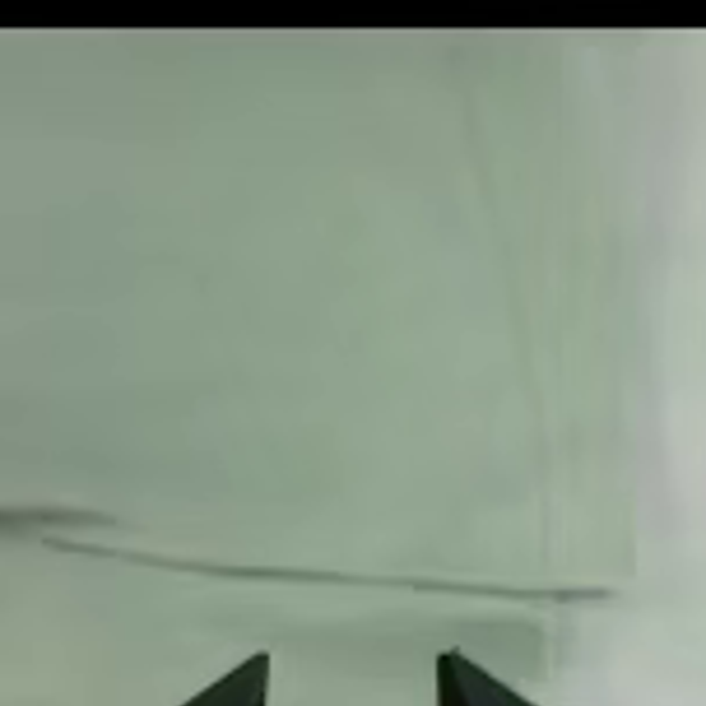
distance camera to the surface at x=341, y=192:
261 mm
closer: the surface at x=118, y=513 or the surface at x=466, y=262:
the surface at x=466, y=262
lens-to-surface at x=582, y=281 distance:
255 mm
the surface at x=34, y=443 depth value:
298 mm
